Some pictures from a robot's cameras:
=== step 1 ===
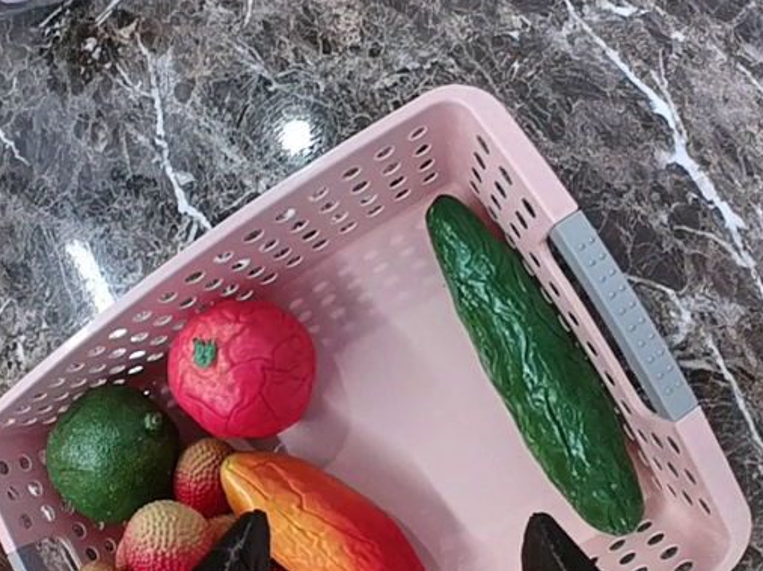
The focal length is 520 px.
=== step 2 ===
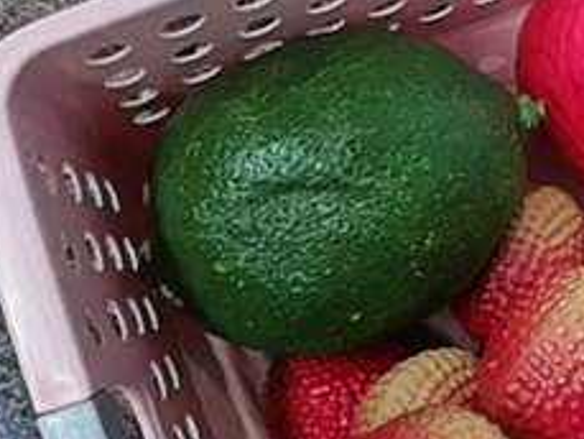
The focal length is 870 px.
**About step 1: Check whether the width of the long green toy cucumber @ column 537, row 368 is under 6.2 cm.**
Yes.

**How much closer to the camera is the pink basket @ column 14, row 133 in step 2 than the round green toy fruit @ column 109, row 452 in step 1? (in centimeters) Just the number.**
4.8

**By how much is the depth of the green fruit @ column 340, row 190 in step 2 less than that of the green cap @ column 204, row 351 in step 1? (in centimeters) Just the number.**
3.4

